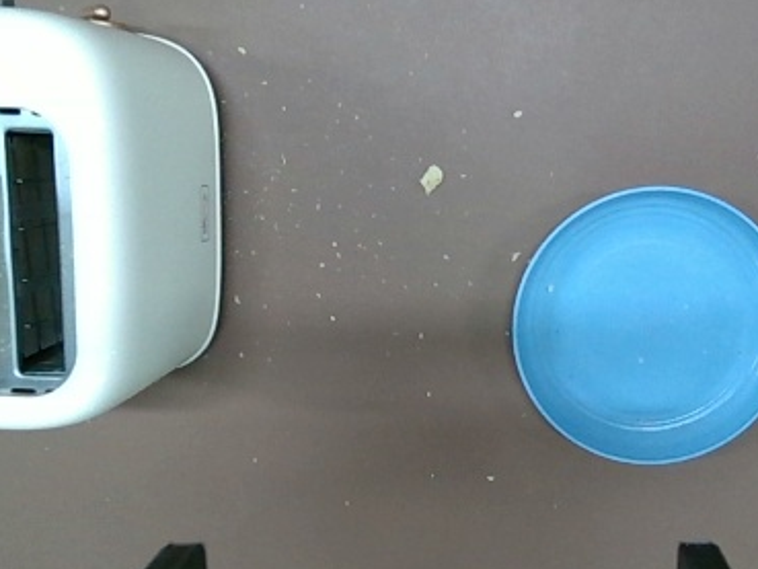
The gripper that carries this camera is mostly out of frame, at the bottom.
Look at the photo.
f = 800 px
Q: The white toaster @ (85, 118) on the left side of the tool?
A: Yes.
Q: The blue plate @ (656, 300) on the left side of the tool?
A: No.
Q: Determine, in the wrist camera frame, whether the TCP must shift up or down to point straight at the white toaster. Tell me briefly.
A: Up, as the camera sees it.
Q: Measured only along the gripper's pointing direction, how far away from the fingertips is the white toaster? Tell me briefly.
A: About 9.7 inches.
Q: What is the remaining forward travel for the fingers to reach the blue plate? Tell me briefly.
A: Close to 16.0 inches.
